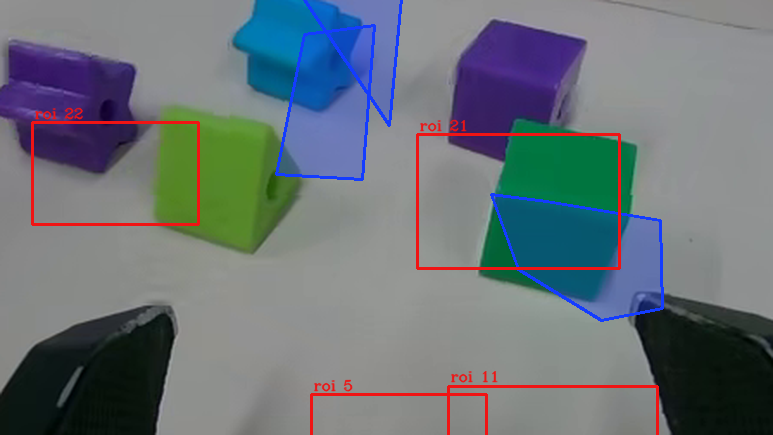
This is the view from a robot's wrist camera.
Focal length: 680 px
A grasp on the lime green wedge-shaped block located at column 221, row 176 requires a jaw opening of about 39 millimetres.
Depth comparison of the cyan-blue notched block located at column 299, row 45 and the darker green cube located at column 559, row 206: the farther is the cyan-blue notched block.
